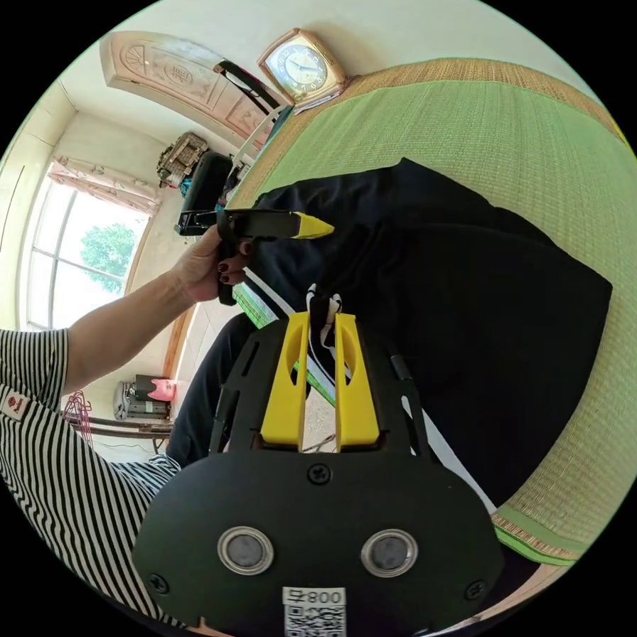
In this picture, how far from the camera is the surface at column 195, row 291?
(1) 14 centimetres (2) 21 centimetres
(2)
From the camera, how far is the surface at column 166, row 338?
(1) 423 centimetres (2) 143 centimetres (3) 246 centimetres
(3)
Given 30 centimetres, is the surface at column 193, row 297 nearer the camera than that?
(1) Yes (2) No
(1)
What depth would a depth sensor at the camera report for the surface at column 158, row 365?
(1) 250 centimetres (2) 541 centimetres
(1)
